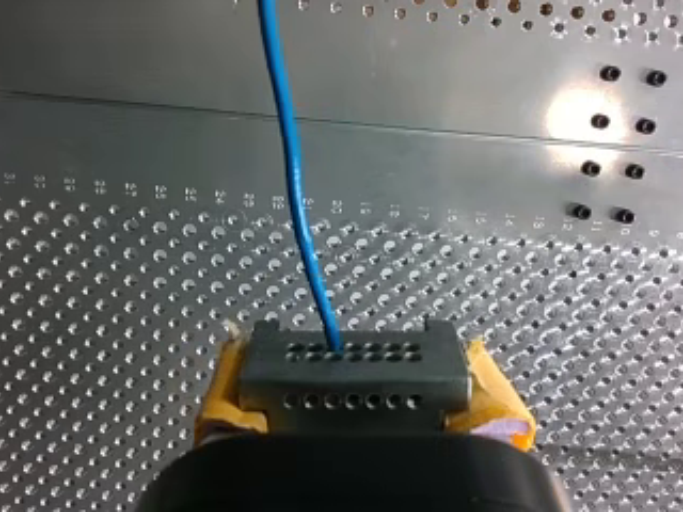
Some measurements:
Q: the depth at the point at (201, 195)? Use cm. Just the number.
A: 43.9
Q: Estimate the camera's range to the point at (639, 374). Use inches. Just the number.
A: 18.8
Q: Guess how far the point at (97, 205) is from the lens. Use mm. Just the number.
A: 440
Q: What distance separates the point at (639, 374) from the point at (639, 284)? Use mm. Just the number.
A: 71
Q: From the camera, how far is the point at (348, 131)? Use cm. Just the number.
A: 42.7
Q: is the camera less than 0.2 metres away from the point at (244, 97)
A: no
